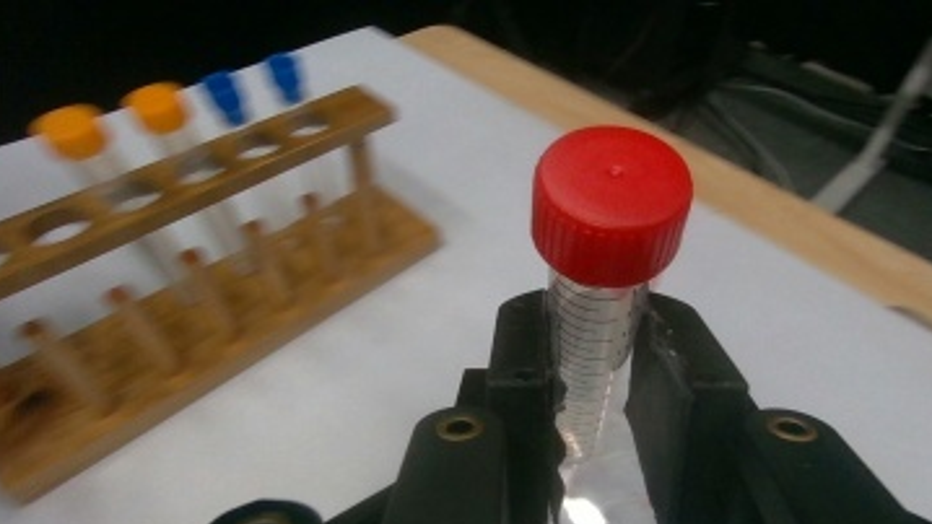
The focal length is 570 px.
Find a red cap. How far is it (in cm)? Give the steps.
Position in the image: (611, 175)
Endpoints: (612, 128), (612, 286)
Size in pixels = 286 - 128 = 158 px
Real size: about 1.8 cm
Depth = focal length * real size / size in pixels = 570 * 1.8 / 158 = 6.5 cm
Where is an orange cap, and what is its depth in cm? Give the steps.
Position in the image: (68, 125)
Endpoints: (62, 109), (72, 160)
Size in pixels = sqrt((72 - 62)^2 + (160 - 109)^2) = 52 px
Real size: about 1.9 cm
Depth = focal length * real size / size in pixels = 570 * 1.9 / 52 = 20.8 cm
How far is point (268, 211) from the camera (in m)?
0.378
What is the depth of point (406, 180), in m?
0.409
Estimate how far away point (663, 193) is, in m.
0.059
